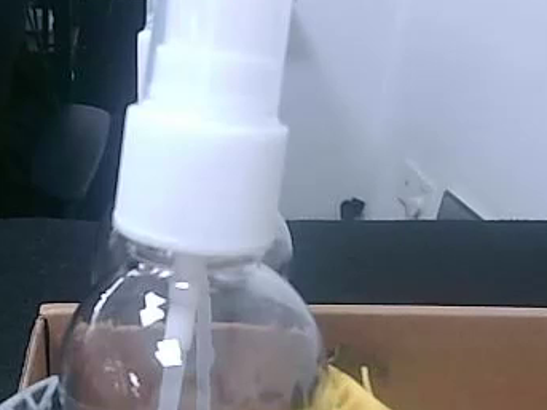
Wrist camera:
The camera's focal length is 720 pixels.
> Let me know the depth of pixel (528, 35). Report lengths in feet. Just the number.
3.9
> Let me know the depth of pixel (458, 259). Report lengths in feet. Just the number.
1.3
> Let me know the depth of pixel (158, 232). Report lengths in feet. Just the number.
0.3
> Let me know the depth of pixel (343, 82). Report lengths in feet. Just the number.
5.5
> Let me know the depth of pixel (495, 185). Report lengths in feet. Just the number.
4.1
> Let me know the depth of pixel (466, 141). Report lengths in feet. Just the number.
4.4
> How far is pixel (380, 72) from me, looking through this camera, in feet? Just the number.
5.5
